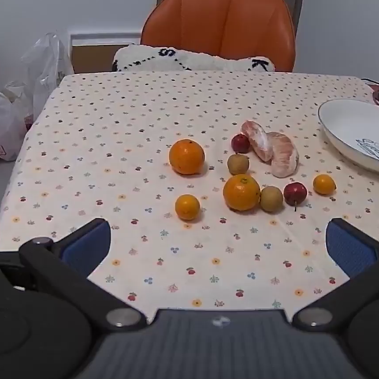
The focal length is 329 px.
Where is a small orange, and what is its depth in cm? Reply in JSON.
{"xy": [187, 206], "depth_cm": 31.5}
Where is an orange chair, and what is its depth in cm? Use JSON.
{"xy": [219, 25], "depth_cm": 100.0}
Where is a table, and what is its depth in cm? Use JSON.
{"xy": [82, 158], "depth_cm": 38.6}
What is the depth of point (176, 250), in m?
0.29
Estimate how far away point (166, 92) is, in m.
0.58
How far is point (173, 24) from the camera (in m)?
0.97
